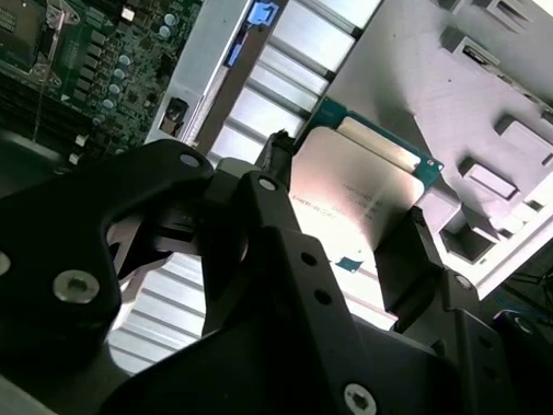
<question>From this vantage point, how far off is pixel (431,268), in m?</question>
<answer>Roughly 0.128 metres.</answer>
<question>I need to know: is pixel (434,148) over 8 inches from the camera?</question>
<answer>yes</answer>
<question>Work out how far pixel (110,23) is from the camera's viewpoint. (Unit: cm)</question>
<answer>Estimated at 33.5 centimetres.</answer>
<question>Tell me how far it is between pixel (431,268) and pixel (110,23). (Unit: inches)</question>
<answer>Around 12.2 inches, point to point.</answer>
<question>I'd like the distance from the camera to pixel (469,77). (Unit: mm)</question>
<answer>I'd say 347 millimetres.</answer>
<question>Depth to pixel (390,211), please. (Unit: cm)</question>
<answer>Roughly 15.3 centimetres.</answer>
